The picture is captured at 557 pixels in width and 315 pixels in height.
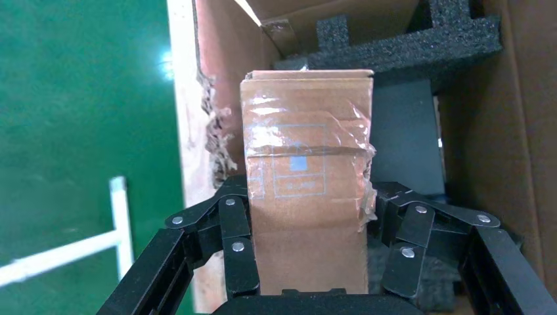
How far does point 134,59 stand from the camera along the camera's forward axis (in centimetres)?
47.0

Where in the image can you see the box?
[305, 197]

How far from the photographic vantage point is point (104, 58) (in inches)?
19.10

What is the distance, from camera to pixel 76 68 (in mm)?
501
